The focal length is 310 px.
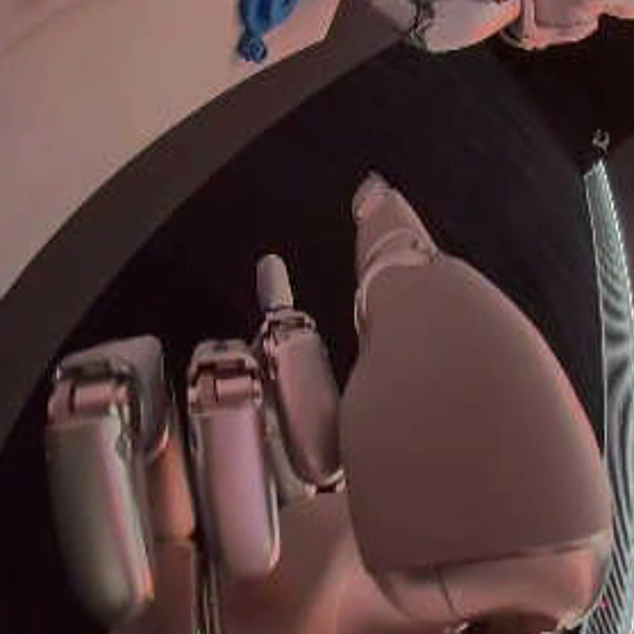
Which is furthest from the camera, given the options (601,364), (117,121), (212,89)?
(601,364)

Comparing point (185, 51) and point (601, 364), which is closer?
point (185, 51)

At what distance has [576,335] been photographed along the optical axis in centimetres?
133.3

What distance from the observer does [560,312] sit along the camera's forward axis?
1.30m

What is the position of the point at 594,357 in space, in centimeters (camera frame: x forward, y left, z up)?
(138.0, -170.9, -21.9)

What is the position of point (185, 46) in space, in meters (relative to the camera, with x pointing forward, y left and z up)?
(0.167, 0.094, 0.143)

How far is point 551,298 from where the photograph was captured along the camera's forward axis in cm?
129.0

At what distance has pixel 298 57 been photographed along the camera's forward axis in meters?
0.34

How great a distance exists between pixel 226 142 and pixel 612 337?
2.39m

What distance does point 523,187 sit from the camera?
1.44 meters

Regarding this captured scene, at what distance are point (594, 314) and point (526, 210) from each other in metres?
0.86

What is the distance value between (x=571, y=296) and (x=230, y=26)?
1986 mm

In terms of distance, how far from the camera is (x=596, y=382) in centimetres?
133.7

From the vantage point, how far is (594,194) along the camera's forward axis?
192.2cm

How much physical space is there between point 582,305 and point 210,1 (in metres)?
2.18

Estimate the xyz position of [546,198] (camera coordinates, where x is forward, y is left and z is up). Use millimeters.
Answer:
(1547, -1468, 624)

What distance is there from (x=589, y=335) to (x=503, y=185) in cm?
99.0

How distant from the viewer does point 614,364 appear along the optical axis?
135.9 cm

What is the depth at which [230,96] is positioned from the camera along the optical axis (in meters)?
0.28

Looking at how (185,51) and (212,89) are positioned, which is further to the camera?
(212,89)

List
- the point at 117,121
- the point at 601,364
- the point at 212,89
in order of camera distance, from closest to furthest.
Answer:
the point at 117,121, the point at 212,89, the point at 601,364

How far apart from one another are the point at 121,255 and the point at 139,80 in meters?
0.15

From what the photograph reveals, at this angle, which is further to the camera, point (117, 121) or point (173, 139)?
point (173, 139)
